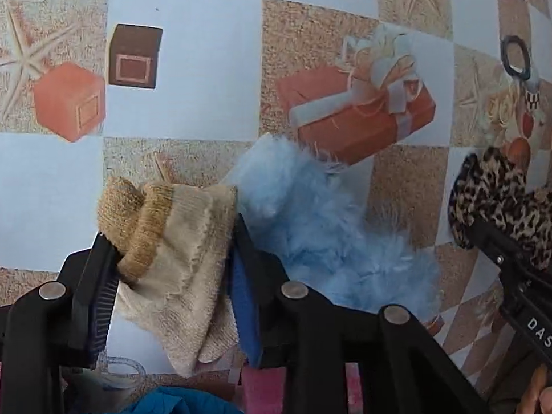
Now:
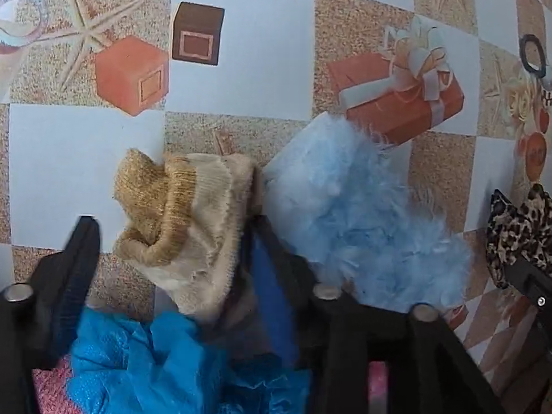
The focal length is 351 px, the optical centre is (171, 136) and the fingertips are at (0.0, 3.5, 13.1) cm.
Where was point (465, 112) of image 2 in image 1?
[436, 123]
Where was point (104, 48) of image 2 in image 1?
[41, 76]
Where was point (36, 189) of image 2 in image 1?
out of view
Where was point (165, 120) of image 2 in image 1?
[104, 146]
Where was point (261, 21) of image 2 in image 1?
[203, 40]
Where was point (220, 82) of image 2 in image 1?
[158, 105]
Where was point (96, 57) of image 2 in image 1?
[34, 85]
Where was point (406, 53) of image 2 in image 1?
[368, 64]
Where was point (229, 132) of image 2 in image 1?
[169, 156]
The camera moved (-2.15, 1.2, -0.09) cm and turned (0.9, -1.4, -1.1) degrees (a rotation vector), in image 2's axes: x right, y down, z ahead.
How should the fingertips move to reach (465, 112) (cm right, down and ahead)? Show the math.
Match in image 1: (436, 123)
Lens distortion: too large to triangulate
Depth by eye ≈ 15.5 cm
Right of the camera ≈ 17.6 cm
Down from the camera ≈ -1.4 cm
From the fingertips = (right, down, depth) − fingertips = (17.6, -1.4, 15.5) − (0.0, 3.5, 13.1) = (17.6, -4.9, 2.4) cm
Would the fingertips close on that exact spot? no
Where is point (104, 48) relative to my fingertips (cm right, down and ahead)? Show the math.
Match in image 1: (41, 76)
Lens distortion: too large to triangulate
Depth by eye ≈ 13.6 cm
Right of the camera = (x − centre x) × depth ÷ focal length = (104 − 171) × 13.6 ÷ 351 = -2.6 cm
Down from the camera = (y − centre y) × depth ÷ focal length = (48 − 136) × 13.6 ÷ 351 = -3.4 cm
From the fingertips = (right, down, depth) − fingertips = (-2.6, -3.4, 13.6) − (0.0, 3.5, 13.1) = (-2.6, -6.9, 0.5) cm
Would the fingertips close on that exact spot? no
